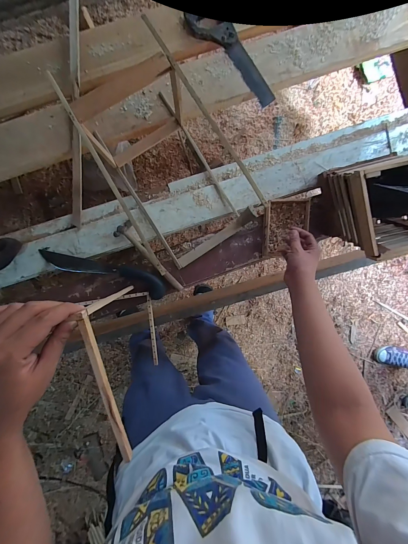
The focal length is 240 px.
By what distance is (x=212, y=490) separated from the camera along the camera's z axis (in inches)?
10.00

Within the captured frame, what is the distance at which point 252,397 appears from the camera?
1.855ft

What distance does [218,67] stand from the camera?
0.651 metres

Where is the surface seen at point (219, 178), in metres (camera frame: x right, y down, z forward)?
(0.042, -0.263, 0.683)

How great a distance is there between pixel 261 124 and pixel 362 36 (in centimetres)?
44.5

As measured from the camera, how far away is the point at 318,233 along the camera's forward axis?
2.321 ft

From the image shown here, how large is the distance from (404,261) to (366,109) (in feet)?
2.706

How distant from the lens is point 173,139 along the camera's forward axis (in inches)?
41.13

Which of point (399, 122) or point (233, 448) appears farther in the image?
point (399, 122)

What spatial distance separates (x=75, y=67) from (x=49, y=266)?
0.532 metres

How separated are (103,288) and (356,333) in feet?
4.535

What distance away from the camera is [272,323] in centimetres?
137.1

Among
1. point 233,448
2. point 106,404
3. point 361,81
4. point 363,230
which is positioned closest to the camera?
point 106,404

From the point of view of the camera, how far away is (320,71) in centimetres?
66.4

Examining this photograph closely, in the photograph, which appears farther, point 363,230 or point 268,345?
point 268,345

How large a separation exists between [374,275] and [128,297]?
1.366 meters

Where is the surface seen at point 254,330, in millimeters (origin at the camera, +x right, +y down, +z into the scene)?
(284, 331, 1369)

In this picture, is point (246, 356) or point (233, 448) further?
point (246, 356)

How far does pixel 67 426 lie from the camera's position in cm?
142.1

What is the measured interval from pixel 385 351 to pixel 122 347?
1511 millimetres

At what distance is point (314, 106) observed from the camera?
1.142m

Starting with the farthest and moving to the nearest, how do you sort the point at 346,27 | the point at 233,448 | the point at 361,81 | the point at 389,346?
1. the point at 389,346
2. the point at 361,81
3. the point at 346,27
4. the point at 233,448

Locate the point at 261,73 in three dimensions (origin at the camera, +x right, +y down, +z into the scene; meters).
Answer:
(0.156, -0.540, 0.660)
